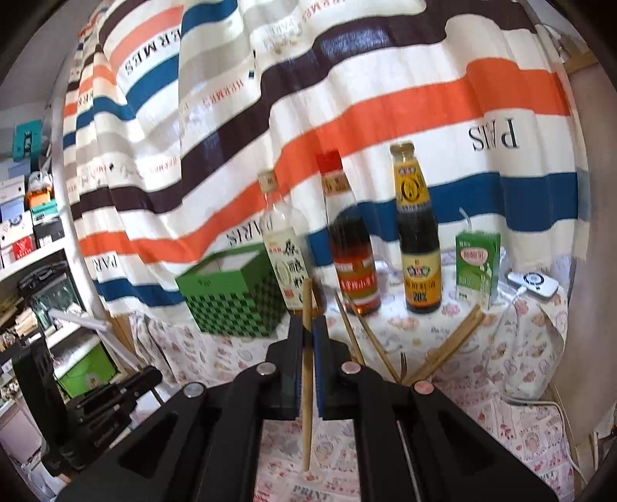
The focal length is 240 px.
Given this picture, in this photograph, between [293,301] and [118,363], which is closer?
[293,301]

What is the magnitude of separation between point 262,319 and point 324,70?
401mm

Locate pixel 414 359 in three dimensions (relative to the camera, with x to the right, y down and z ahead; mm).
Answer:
(170, 155, 322)

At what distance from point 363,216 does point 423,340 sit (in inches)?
8.41

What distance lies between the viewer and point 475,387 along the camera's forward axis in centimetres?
28.8

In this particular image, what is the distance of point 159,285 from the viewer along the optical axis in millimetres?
514

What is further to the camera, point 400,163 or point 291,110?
point 291,110

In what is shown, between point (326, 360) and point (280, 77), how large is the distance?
1.229 ft

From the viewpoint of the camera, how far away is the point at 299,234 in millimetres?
359

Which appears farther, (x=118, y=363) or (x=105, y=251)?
(x=118, y=363)

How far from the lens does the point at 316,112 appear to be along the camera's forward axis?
0.311 metres

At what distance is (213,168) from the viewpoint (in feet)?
1.212

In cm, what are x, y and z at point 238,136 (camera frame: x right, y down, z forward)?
(-12.1, -22.1, 36.6)

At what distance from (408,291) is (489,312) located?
137 mm

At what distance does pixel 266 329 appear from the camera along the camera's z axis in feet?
1.246

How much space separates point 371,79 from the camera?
0.235 meters

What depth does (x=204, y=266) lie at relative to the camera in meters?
0.485
